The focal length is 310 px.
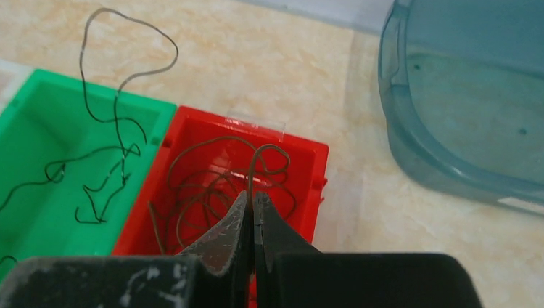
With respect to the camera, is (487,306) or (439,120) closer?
(487,306)

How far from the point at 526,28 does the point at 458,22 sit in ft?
0.245

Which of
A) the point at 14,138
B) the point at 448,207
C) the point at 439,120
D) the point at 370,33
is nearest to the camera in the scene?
the point at 14,138

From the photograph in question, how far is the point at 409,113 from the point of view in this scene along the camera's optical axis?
249 millimetres

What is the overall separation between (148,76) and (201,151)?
143 millimetres

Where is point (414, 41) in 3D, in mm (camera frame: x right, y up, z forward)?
(172, 137, 382)

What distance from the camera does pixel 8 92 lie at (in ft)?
0.756

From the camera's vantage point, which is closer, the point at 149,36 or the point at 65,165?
the point at 65,165

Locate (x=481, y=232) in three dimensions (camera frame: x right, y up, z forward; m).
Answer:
(0.199, -0.075, 0.300)

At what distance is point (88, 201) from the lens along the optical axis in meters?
0.273

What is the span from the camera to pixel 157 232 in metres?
0.228

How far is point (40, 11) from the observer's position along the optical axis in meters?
0.372

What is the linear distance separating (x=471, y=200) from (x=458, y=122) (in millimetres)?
94

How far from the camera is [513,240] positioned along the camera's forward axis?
0.983 feet

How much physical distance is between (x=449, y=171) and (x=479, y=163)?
132mm

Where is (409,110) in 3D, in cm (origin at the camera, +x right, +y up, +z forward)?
(10.9, 3.5, 25.1)

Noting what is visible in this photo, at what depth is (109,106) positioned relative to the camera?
9.42 inches

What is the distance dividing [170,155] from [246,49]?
0.669 ft

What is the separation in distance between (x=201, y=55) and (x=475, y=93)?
1.077 ft

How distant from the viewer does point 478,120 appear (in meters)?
0.359

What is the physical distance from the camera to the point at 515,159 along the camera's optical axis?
0.340 m

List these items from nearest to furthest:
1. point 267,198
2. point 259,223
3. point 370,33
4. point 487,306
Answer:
point 259,223, point 267,198, point 487,306, point 370,33
